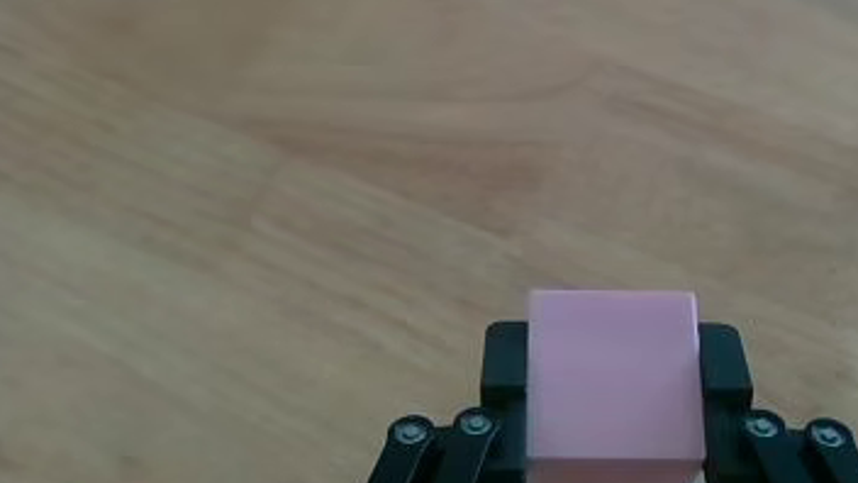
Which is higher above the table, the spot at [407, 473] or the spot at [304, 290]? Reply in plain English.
It's the spot at [407, 473].

